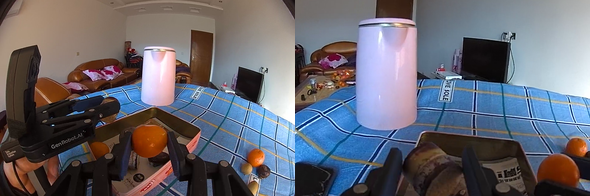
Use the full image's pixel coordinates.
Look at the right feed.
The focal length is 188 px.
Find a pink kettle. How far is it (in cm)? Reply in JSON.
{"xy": [386, 73], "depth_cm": 33.2}
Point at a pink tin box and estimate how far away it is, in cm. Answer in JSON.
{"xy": [524, 159], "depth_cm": 22.4}
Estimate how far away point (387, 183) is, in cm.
8.3
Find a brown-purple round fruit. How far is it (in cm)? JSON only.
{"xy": [437, 187], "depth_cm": 10.7}
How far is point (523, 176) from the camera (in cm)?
21.8
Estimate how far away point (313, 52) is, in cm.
339.0
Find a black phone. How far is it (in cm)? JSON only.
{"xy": [320, 180], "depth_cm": 19.6}
